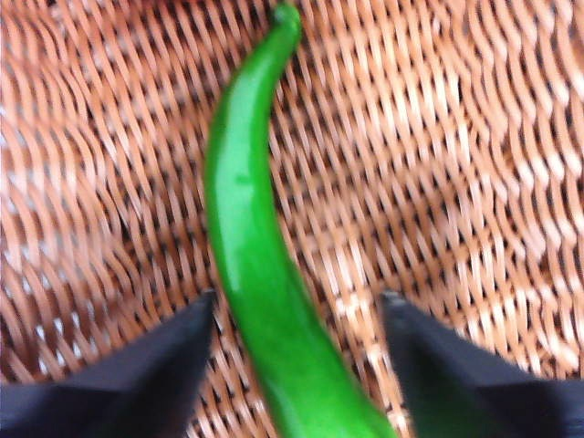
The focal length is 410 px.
Your fingertips get to the dark-green pepper at (317, 401) if you move the hand 0.5 centimetres to the right, 1.7 centimetres down and 2.3 centimetres back.
To be level with the brown wicker basket at (426, 136), the gripper must still advance 3.8 centimetres.
In this image, the brown wicker basket at (426, 136) sits on the gripper's right.
In the wrist camera image, the vertical offset of the brown wicker basket at (426, 136) from the gripper's pointing line is 4.7 centimetres up.
